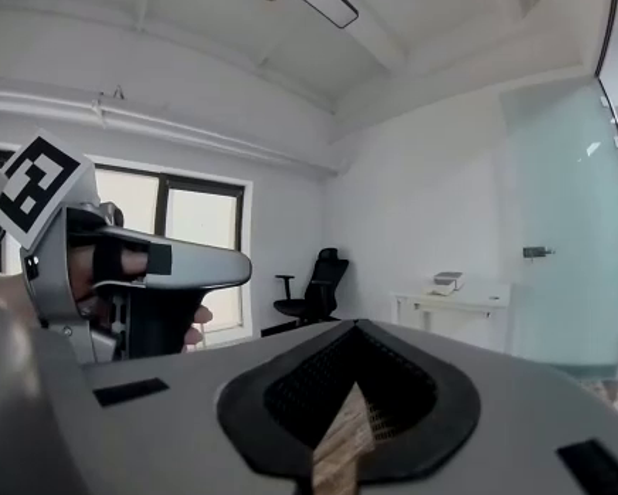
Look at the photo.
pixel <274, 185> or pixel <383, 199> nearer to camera Pixel <383, 199>.
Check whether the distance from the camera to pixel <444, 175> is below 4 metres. Yes.
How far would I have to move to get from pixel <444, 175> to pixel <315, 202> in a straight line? 1.70 metres.
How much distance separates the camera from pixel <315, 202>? 2.86 metres.
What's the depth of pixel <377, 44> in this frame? 1.58 metres.
